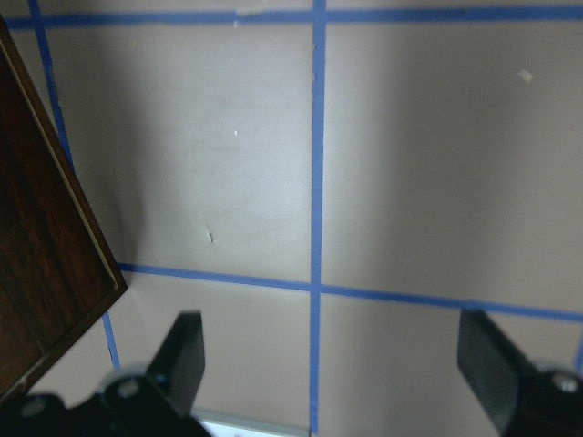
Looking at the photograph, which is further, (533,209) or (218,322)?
(218,322)

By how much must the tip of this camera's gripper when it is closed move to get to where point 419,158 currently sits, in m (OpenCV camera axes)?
(0.083, -0.084, 0.177)

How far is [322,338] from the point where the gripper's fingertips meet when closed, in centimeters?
28.2

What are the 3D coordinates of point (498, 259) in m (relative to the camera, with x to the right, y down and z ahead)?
(0.167, 0.035, 0.357)

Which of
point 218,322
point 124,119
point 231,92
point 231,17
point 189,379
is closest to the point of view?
point 189,379

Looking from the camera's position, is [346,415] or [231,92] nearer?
[231,92]

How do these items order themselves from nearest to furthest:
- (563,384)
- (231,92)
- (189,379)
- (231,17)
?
(563,384) → (189,379) → (231,17) → (231,92)

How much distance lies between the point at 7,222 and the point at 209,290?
184mm

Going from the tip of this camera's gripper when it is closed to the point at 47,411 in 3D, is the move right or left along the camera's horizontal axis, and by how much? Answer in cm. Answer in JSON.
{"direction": "left", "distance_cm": 6.6}

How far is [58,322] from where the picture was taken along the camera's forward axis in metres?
0.362

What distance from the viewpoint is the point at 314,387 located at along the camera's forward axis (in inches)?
18.03

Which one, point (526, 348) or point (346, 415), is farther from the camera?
point (346, 415)

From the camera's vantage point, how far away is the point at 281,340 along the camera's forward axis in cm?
44.0

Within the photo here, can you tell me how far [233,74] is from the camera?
33.8cm

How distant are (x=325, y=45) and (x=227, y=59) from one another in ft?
0.257

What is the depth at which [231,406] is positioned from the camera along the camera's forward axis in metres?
0.496

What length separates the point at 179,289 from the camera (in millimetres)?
438

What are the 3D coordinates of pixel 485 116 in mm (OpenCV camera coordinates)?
(138, -74, 314)

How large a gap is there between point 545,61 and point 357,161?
0.484 feet

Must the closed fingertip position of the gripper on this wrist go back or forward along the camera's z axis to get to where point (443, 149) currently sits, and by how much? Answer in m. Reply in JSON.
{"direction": "forward", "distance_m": 0.171}

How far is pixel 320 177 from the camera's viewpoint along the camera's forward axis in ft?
1.178

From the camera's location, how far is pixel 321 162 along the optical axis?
13.92 inches

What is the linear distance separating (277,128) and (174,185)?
0.113 meters

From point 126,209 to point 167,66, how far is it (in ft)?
0.474

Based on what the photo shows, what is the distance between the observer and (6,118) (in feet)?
1.124

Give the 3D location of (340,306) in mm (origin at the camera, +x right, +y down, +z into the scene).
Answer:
(39, 86, 408)

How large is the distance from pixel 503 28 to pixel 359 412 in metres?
0.388
